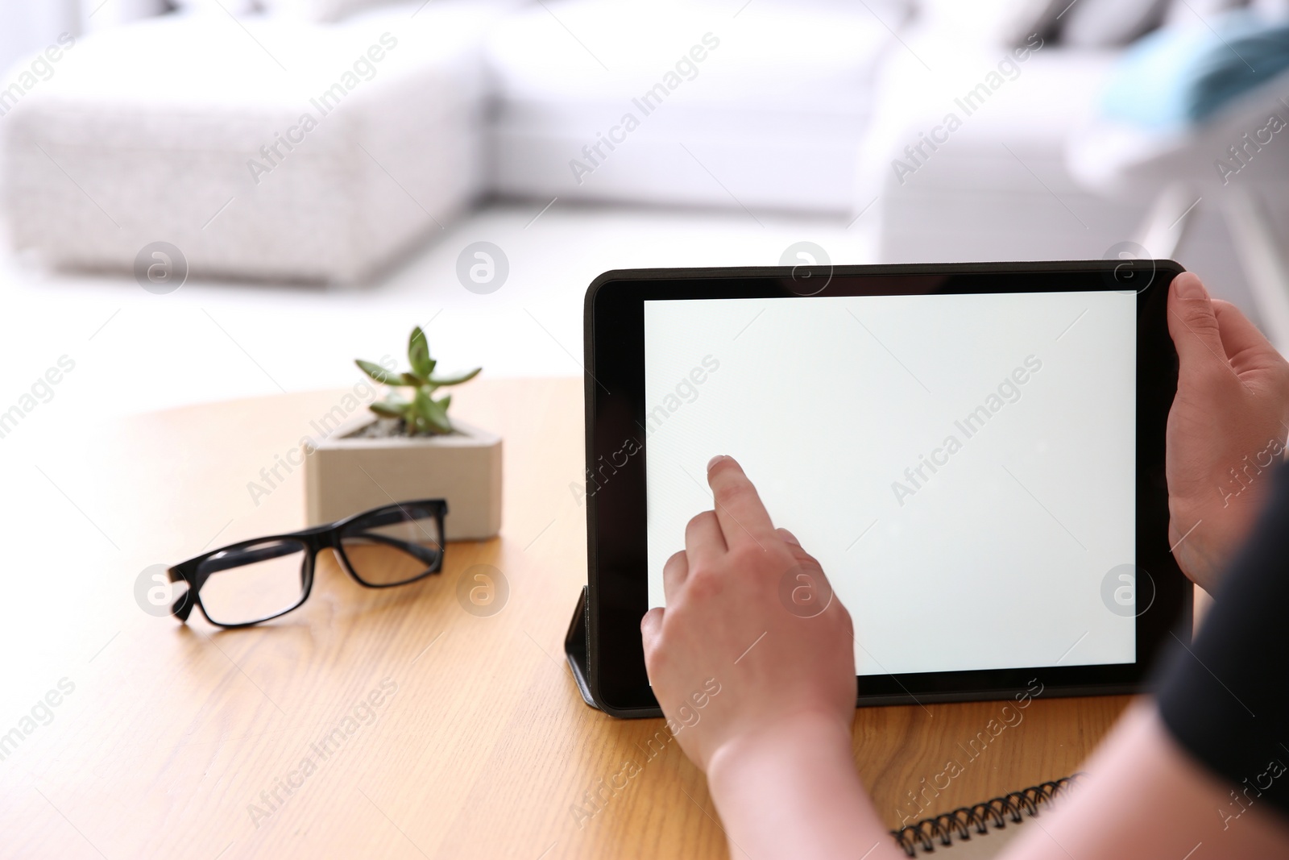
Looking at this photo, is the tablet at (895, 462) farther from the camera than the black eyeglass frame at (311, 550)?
No.

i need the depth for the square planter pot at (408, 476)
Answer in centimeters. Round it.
87cm.

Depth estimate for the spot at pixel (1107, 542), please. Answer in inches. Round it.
28in.

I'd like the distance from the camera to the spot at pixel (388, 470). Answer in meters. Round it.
0.86m.

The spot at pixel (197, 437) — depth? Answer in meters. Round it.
0.98m.

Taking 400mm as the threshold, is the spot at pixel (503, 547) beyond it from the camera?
Yes.

